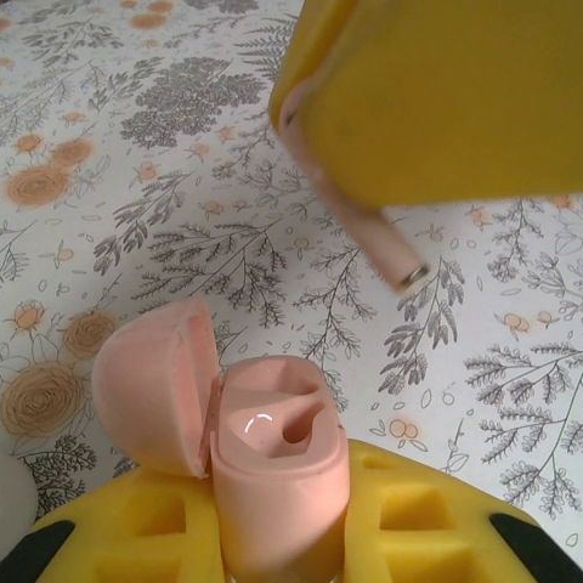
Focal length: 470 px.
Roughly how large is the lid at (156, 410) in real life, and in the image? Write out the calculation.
Real size ≈ 2.6 cm
Endpoints: (156, 309), (156, 470)
Size in the image = 470 − 309 = 161 px
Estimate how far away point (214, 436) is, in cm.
7.0
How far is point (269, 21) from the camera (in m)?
0.519
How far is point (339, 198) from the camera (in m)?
0.061
